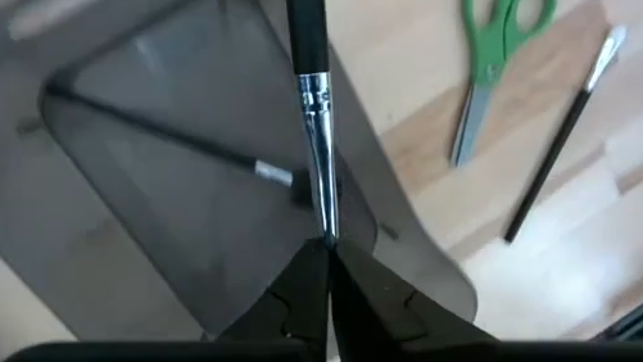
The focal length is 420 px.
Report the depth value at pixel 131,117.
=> 7.9 inches
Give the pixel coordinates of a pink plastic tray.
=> can't see any pink plastic tray
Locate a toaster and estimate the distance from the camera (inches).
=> not visible
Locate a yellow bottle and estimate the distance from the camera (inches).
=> yellow bottle not visible
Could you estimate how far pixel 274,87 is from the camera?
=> 8.6 inches
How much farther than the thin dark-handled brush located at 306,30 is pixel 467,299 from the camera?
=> 8.0 inches
